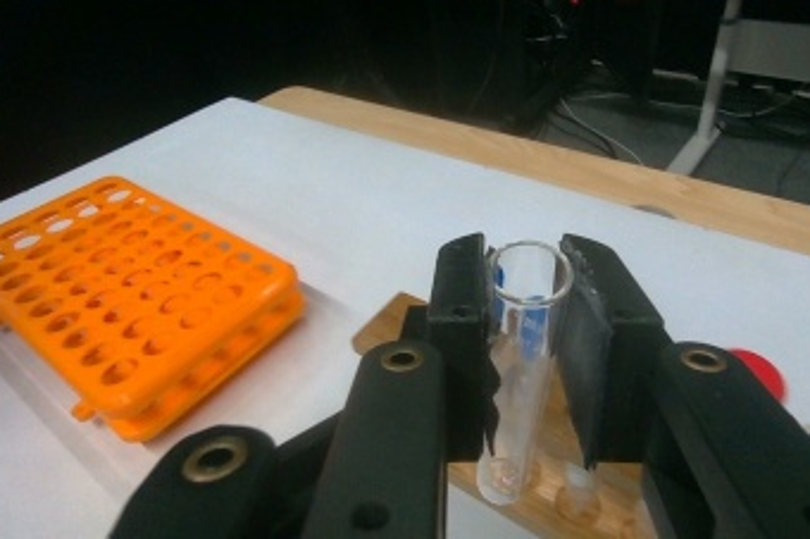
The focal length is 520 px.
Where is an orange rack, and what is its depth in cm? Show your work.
Location: (146, 301)
Opposite edges: (45, 360), (200, 217)
Span in the image = √((200 − 45)² + (360 − 217)²) = 211 px
Physical span ≈ 12.8 cm
Distance from the camera = focal length × physical span ÷ span in the image = 520 × 12.8 ÷ 211 = 31.5 cm
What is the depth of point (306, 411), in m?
0.30
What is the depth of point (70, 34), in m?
1.00
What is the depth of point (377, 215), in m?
0.44
